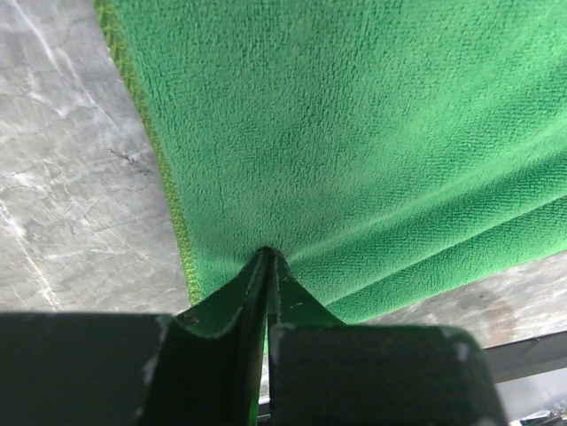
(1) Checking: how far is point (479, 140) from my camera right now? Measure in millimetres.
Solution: 119 millimetres
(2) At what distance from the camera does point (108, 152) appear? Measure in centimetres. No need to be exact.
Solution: 10 centimetres
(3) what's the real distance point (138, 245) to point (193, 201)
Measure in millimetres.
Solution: 34 millimetres
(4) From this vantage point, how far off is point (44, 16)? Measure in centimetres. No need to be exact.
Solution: 8 centimetres
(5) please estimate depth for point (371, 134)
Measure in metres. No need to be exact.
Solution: 0.11 metres
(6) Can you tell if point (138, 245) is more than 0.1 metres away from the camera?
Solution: yes
